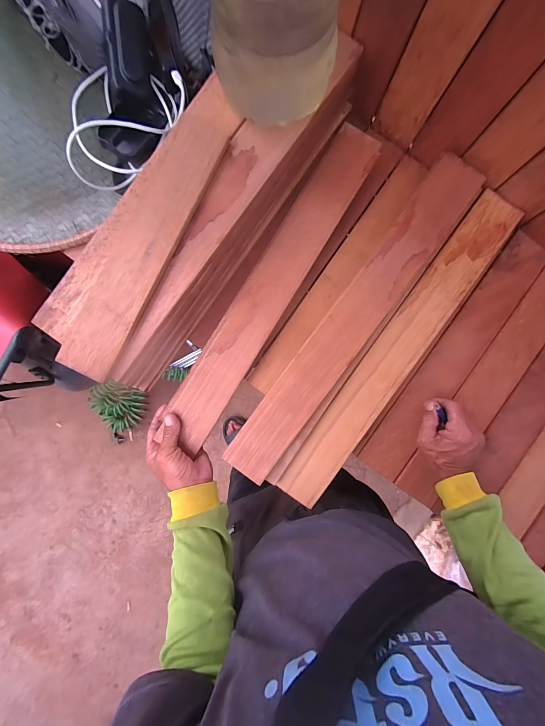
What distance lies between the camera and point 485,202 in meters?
0.42

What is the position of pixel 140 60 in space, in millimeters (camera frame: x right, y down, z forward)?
(-169, -386, 380)

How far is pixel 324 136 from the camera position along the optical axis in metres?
0.44

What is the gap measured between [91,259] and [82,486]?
1.32 meters

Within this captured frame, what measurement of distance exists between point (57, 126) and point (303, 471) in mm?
561

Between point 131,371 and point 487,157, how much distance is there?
543 millimetres

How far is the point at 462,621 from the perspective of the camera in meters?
0.20

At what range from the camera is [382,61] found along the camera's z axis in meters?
0.38

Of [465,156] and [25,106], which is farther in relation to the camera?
[465,156]

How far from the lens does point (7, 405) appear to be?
1310mm

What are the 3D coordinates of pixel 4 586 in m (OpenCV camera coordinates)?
(-1.181, 0.989, 1.316)

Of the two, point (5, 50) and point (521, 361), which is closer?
point (5, 50)

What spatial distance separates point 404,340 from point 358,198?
22.6 cm

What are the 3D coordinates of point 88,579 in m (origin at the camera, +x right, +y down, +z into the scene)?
(-0.800, 0.941, 1.298)

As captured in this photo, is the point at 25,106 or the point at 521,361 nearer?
the point at 25,106

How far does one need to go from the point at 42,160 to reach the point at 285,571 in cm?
58.1

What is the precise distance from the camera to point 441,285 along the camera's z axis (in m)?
0.42

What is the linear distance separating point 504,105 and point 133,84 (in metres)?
0.45

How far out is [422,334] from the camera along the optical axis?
1.388 ft

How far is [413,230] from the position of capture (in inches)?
15.94

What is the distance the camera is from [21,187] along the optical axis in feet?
1.34
